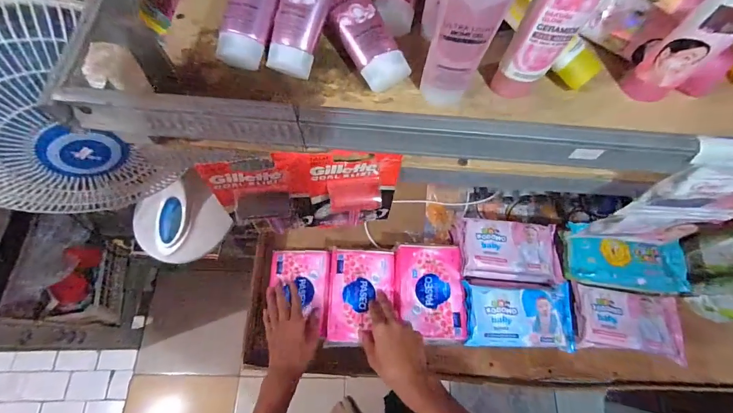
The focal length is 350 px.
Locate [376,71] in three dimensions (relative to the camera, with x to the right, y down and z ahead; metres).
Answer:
(0.009, -0.126, 0.331)

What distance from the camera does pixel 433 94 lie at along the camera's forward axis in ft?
1.122

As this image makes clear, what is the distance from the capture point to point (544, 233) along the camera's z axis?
24.75 inches

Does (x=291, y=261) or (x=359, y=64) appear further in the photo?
(x=291, y=261)

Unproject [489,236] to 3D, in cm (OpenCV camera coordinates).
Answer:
(21.7, 5.3, 62.7)

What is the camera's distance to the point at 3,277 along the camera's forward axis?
820mm

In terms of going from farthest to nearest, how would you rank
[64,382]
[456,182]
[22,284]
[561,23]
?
[64,382], [22,284], [456,182], [561,23]

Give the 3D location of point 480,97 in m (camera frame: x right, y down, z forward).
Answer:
(0.114, -0.109, 0.356)

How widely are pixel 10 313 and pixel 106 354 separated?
1.530ft

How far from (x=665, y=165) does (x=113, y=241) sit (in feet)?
4.394

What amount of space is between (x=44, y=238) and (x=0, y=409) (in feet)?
2.657

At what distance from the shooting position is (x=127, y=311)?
4.039 ft

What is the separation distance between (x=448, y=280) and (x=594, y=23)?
410 mm

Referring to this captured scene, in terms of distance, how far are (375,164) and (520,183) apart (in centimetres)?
53.3

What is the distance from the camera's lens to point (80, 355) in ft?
4.218

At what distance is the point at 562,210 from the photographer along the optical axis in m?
0.735

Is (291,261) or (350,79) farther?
(291,261)

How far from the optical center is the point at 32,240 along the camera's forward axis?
36.44 inches

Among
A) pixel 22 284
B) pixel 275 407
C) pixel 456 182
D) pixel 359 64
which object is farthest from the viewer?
pixel 22 284

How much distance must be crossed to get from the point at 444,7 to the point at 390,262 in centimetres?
45.5

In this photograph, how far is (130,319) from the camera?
125.8 cm

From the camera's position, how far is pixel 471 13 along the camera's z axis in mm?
258

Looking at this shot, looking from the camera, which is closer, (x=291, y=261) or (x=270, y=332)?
(x=270, y=332)
